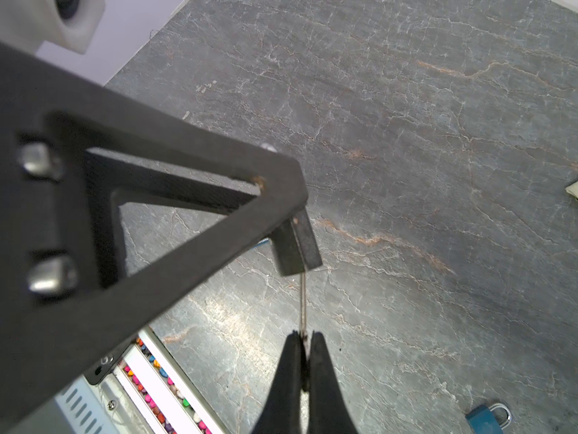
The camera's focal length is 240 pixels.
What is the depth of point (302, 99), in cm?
37.2
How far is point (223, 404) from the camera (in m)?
0.28
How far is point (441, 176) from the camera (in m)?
0.32
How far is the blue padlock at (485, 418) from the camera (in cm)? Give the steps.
True size ≈ 4.7 cm
Endpoints: (466, 418), (511, 418)
Size in the image = 511 - 466 = 45 px
Distance = focal length * true size / size in the image = 240 * 4.7 / 45 = 25.1 cm
